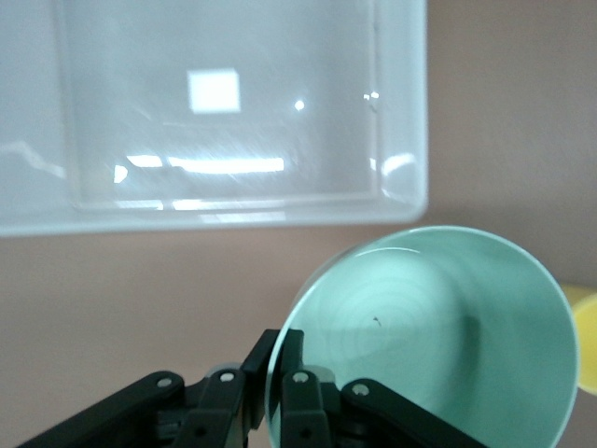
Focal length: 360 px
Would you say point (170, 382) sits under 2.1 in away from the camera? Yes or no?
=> no
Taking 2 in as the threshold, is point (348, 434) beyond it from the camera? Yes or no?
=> yes
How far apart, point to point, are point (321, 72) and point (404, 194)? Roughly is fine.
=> roughly 5 in
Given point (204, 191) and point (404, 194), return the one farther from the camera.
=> point (204, 191)
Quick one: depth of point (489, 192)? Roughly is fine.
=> roughly 13 in
